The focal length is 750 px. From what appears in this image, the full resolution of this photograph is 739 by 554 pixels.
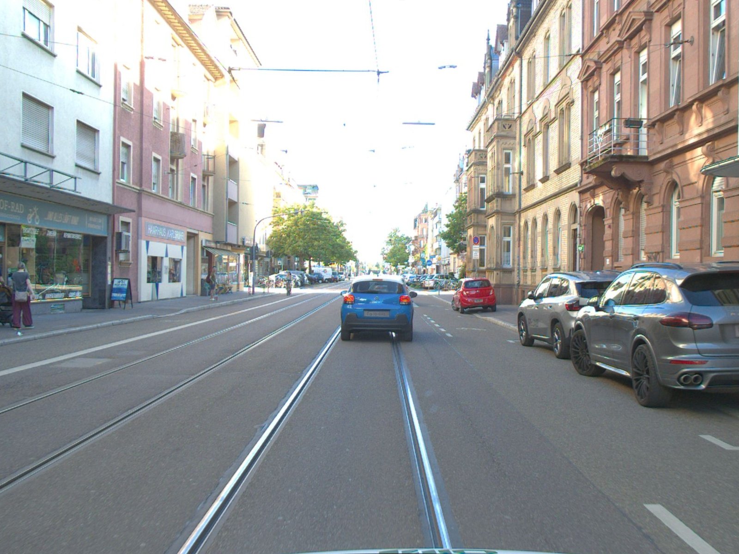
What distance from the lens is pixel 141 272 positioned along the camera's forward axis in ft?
113

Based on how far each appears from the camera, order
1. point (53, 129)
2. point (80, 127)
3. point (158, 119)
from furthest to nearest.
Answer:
point (158, 119) > point (80, 127) > point (53, 129)

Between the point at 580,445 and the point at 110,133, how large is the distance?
27.2 metres

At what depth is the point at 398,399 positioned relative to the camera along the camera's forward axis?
9231 mm

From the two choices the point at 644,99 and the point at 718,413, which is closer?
the point at 718,413

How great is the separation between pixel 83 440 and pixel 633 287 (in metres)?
7.06

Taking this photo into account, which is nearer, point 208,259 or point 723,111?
point 723,111

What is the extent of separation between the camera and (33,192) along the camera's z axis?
884 inches

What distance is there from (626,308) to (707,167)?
5.12m

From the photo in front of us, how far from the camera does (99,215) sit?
95.2 ft

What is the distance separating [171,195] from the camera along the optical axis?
133 ft

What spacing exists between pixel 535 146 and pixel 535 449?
97.2ft

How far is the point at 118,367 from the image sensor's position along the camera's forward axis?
1218 cm

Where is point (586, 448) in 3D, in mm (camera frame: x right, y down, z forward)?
(1950, 1474, 6631)

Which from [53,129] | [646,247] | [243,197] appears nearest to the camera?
[646,247]

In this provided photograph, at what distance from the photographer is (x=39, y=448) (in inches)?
259

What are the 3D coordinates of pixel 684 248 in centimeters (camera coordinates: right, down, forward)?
(737, -63, 1719)

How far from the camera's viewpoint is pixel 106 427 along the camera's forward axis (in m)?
7.55

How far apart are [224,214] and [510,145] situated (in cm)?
1982

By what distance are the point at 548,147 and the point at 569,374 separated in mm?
22268

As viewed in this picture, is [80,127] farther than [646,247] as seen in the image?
Yes

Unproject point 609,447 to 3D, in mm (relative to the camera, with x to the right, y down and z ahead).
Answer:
(2182, 1474, 6704)

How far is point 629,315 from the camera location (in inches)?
385
